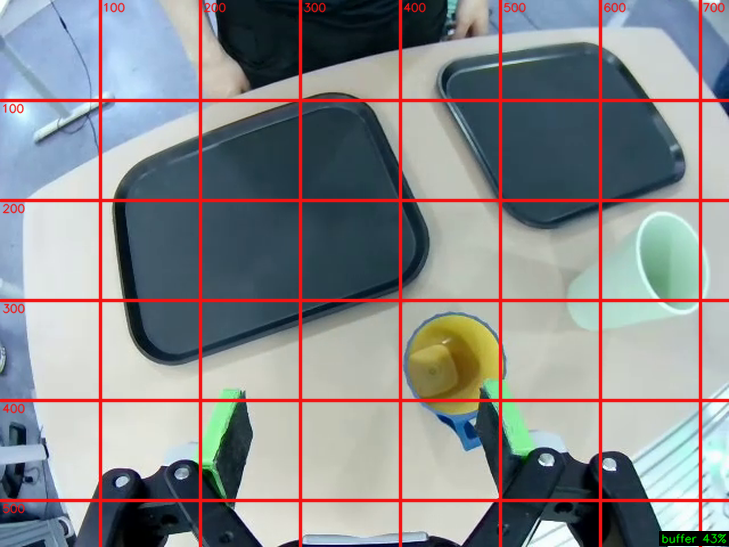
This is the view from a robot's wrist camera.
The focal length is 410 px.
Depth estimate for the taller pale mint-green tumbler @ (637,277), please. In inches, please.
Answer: Roughly 10.8 inches.
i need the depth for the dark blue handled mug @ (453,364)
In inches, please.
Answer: Roughly 15.5 inches.
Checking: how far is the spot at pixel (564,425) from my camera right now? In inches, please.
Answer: Roughly 15.4 inches.
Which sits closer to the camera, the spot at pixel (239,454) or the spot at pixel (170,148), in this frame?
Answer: The spot at pixel (239,454).
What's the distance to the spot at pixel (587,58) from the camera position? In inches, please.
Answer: Roughly 20.5 inches.
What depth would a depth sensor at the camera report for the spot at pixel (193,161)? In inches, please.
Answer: Roughly 18.5 inches.
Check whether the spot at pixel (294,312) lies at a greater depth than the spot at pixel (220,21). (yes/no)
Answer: No.
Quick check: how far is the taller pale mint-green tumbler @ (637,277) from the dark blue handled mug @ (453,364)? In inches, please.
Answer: Roughly 7.6 inches.
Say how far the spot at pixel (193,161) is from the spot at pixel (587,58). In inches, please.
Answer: Roughly 23.9 inches.
